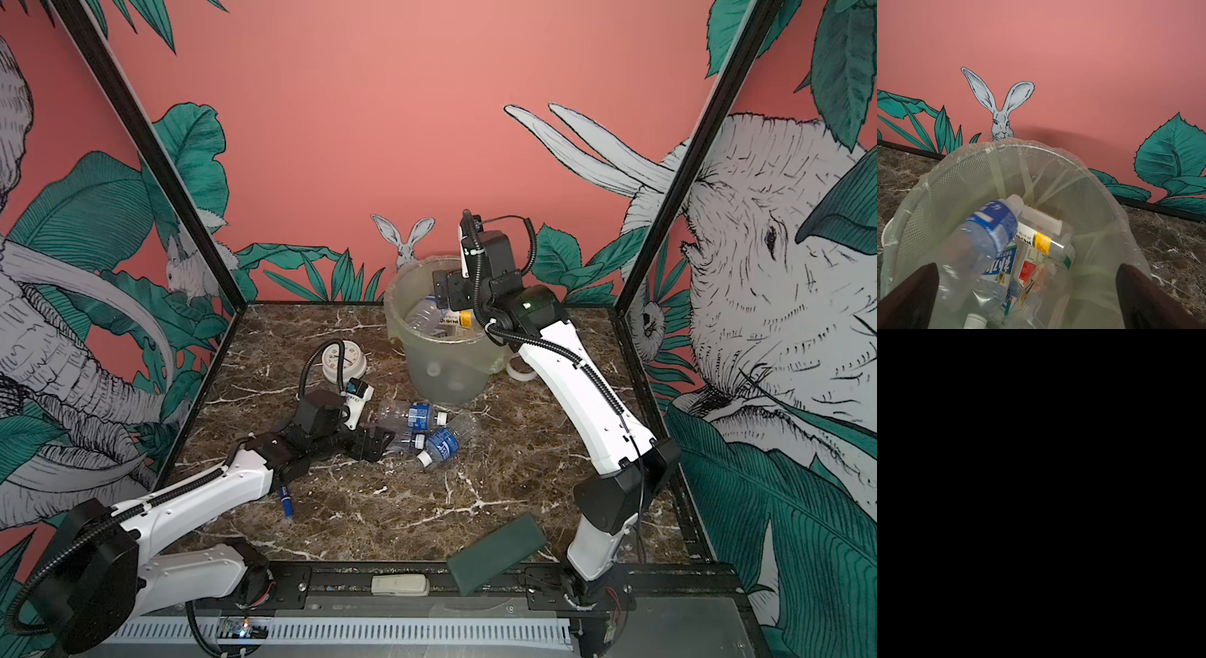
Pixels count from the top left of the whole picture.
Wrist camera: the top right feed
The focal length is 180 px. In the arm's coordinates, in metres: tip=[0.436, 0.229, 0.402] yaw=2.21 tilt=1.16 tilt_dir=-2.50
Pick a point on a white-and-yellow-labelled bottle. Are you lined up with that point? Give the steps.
White-and-yellow-labelled bottle: at (1038, 239)
Where the gripper would land if lowered vertically: (1023, 318)
Error right in the picture ≈ 0.023 m
Error up in the picture ≈ 0.090 m
Picture right, in the arm's axes = (cos(yaw), sin(yaw)) = (cos(2.21), sin(2.21)) = (-0.597, 0.803)
Picture up, in the arm's axes = (-sin(yaw), cos(yaw)) = (-0.803, -0.597)
Move = error right · picture right + error up · picture up = 0.023 · (-0.597, 0.803) + 0.090 · (-0.803, -0.597) = (-0.086, -0.035) m
New position = tip + move = (0.436, 0.229) + (-0.086, -0.035) = (0.350, 0.194) m
Length of the move = √((-0.086)² + (-0.035)²) = 0.093 m
Lined up (within 0.02 m)? 0.093 ≥ 0.02, so no
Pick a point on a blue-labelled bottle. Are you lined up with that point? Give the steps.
Blue-labelled bottle: at (990, 231)
Where the gripper would land if lowered vertically: (1023, 318)
Error right in the picture ≈ -0.045 m
Error up in the picture ≈ 0.080 m
Picture right, in the arm's axes = (cos(yaw), sin(yaw)) = (cos(2.21), sin(2.21)) = (-0.597, 0.803)
Picture up, in the arm's axes = (-sin(yaw), cos(yaw)) = (-0.803, -0.597)
Move = error right · picture right + error up · picture up = -0.045 · (-0.597, 0.803) + 0.080 · (-0.803, -0.597) = (-0.037, -0.084) m
New position = tip + move = (0.436, 0.229) + (-0.037, -0.084) = (0.399, 0.145) m
Length of the move = √((-0.037)² + (-0.084)²) = 0.092 m
Lined up (within 0.02 m)? 0.092 ≥ 0.02, so no
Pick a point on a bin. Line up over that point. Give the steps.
Bin: at (964, 162)
Where the gripper would land if lowered vertically: (1023, 318)
Error right in the picture ≈ -0.085 m
Error up in the picture ≈ 0.157 m
Picture right, in the arm's axes = (cos(yaw), sin(yaw)) = (cos(2.21), sin(2.21)) = (-0.597, 0.803)
Picture up, in the arm's axes = (-sin(yaw), cos(yaw)) = (-0.803, -0.597)
Move = error right · picture right + error up · picture up = -0.085 · (-0.597, 0.803) + 0.157 · (-0.803, -0.597) = (-0.075, -0.162) m
New position = tip + move = (0.436, 0.229) + (-0.075, -0.162) = (0.361, 0.067) m
Length of the move = √((-0.075)² + (-0.162)²) = 0.179 m
Lined up already (within 0.02 m)? 0.179 ≥ 0.02, so no
